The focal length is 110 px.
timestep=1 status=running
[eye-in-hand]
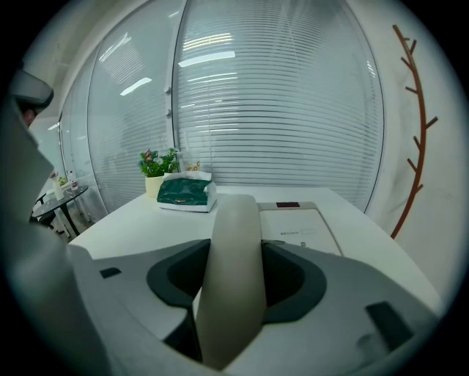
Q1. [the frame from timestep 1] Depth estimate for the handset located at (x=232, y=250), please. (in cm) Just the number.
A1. 8.6

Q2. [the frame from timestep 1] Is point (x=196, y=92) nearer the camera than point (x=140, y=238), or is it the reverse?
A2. point (x=140, y=238)

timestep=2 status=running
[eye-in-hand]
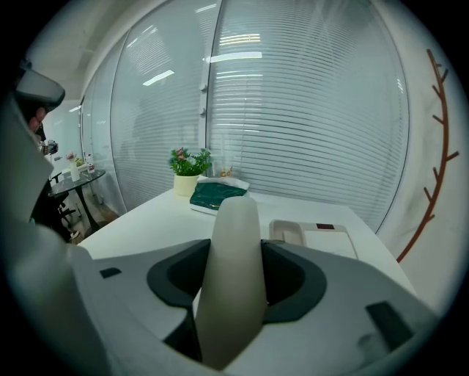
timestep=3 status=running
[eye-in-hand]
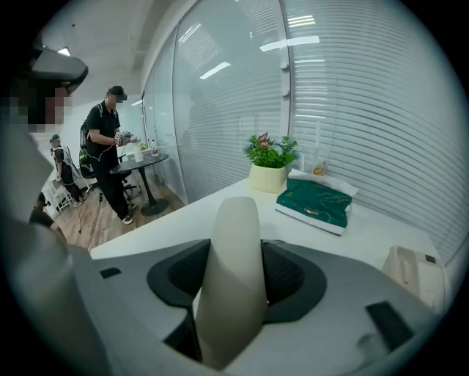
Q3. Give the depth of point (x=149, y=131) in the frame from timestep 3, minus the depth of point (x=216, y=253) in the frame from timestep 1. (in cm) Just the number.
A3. 196.9

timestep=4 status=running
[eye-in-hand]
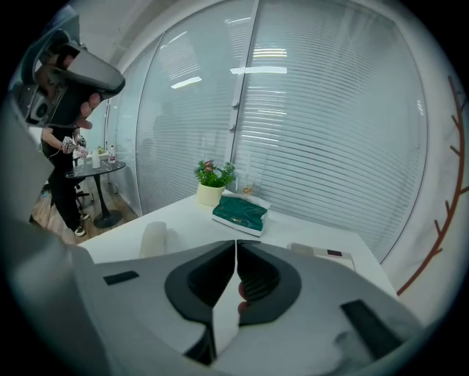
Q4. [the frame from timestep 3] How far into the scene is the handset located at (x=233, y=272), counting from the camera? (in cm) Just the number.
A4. 7.1

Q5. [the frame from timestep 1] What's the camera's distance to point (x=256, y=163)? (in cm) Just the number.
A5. 44.0

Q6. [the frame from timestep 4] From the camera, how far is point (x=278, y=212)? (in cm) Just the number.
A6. 45.2

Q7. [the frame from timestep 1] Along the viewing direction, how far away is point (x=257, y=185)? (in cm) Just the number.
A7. 46.8

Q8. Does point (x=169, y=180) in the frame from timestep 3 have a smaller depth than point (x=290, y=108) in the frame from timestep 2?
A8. no

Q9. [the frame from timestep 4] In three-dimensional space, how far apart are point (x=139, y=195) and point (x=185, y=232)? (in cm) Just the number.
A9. 130.4

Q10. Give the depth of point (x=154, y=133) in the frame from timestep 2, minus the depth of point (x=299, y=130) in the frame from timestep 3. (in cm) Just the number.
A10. 18.8

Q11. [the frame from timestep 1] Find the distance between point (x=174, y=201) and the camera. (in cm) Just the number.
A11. 28.0

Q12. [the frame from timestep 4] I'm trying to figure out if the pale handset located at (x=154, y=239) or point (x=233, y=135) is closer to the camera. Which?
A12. pale handset located at (x=154, y=239)

